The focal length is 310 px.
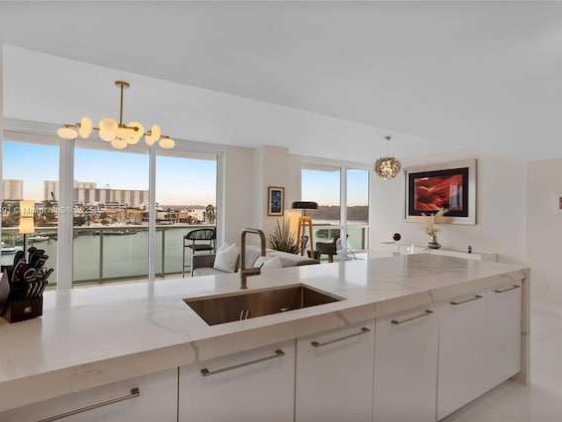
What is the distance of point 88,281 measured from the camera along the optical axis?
15.3 ft

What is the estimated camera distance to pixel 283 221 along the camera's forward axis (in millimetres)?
5683

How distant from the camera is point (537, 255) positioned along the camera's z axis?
167 inches

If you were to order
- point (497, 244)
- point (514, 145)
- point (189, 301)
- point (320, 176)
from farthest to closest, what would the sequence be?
1. point (320, 176)
2. point (497, 244)
3. point (514, 145)
4. point (189, 301)

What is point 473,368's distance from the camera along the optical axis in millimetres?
1905

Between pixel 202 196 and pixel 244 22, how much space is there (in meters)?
4.28

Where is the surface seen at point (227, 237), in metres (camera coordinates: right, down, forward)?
(-0.94, 0.46, 5.48)

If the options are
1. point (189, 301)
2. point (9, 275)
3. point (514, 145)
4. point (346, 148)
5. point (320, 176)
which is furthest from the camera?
point (320, 176)

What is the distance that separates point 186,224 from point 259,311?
13.2 ft

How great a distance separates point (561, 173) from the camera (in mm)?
3993

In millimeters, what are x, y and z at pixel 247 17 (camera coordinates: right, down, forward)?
(-150, -863, 1386)

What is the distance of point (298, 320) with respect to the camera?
117 cm

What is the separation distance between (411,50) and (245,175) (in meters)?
4.26

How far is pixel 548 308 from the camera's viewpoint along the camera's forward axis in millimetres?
4084

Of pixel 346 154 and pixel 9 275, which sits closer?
pixel 9 275

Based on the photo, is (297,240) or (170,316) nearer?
(170,316)

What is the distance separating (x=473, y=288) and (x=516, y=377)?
111 centimetres

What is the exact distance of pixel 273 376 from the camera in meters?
1.13

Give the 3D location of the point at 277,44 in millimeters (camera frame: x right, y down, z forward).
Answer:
(-20, -866, 1612)

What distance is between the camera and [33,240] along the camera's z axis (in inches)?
169

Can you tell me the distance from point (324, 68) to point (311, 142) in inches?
131

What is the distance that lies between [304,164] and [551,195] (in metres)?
4.02

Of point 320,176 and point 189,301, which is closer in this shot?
point 189,301
